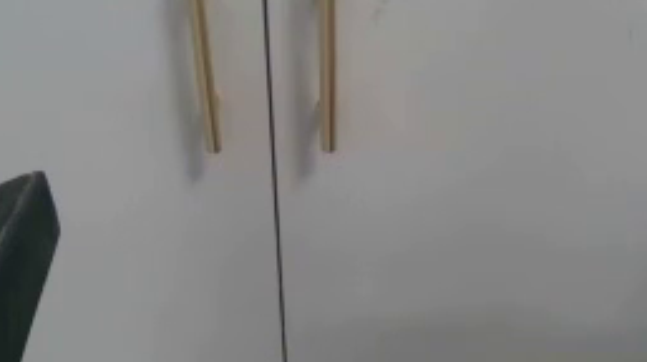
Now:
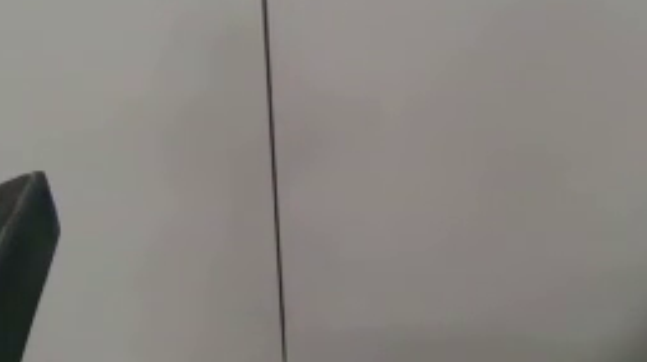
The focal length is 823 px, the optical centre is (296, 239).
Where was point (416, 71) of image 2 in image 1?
[404, 244]
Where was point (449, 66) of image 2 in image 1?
[432, 240]
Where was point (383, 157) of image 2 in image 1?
[376, 306]
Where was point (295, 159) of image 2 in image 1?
[301, 308]
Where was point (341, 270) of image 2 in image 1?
out of view
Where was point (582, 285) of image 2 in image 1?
out of view
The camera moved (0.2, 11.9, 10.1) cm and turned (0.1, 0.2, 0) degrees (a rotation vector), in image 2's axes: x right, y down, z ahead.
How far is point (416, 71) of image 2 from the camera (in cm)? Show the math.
Match in image 1: (404, 244)
Lens distortion: small
With the camera's turn undone = (404, 244) rotated by (-0.1, -0.2, 0) degrees = (401, 245)
Shift in y = 245 - 71 = 174 px
Pixels from centre = 245 - 239 = 6 px
Depth = (focal length × move down - pixels from centre × move ahead) / shift = (823 × 11.9 - 6 × 10.1) / 174 = (9793.7 - 60.6) / 174 = 9733.1 / 174 = 55.9 cm
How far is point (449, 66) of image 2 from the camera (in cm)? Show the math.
Match in image 1: (432, 240)
Lens distortion: small
With the camera's turn undone = (432, 240) rotated by (-0.1, -0.2, 0) degrees = (429, 241)
Shift in y = 241 - 66 = 175 px
Pixels from centre = 241 - 239 = 2 px
Depth = (focal length × move down - pixels from centre × move ahead) / shift = (823 × 11.9 - 2 × 10.1) / 175 = (9793.7 - 20.2) / 175 = 9773.5 / 175 = 55.8 cm
